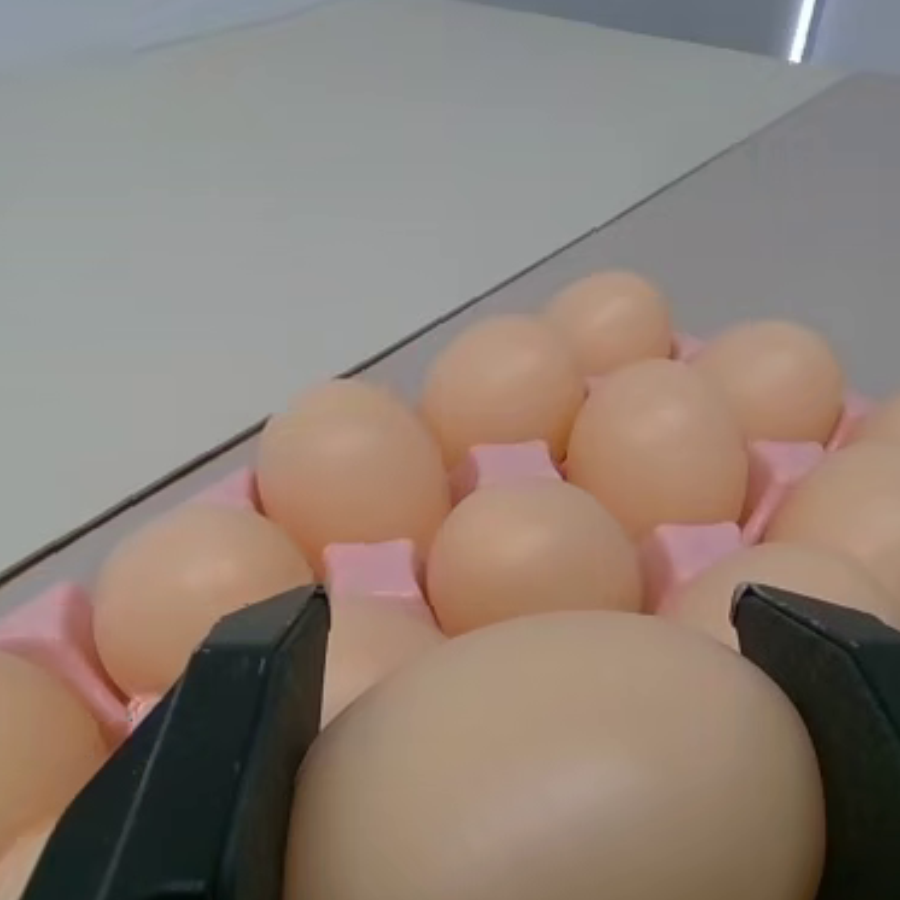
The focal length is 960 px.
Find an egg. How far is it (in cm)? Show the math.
Pixel: (556, 838)
Edge pixels: (288, 865), (819, 865)
Size in the image = 819 - 288 = 531 px
Actual size ~ 4.2 cm
Depth = focal length * actual size / size in the image = 960 * 4.2 / 531 = 7.6 cm
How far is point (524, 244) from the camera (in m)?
0.348
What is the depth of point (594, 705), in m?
0.076
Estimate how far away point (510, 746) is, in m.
0.073
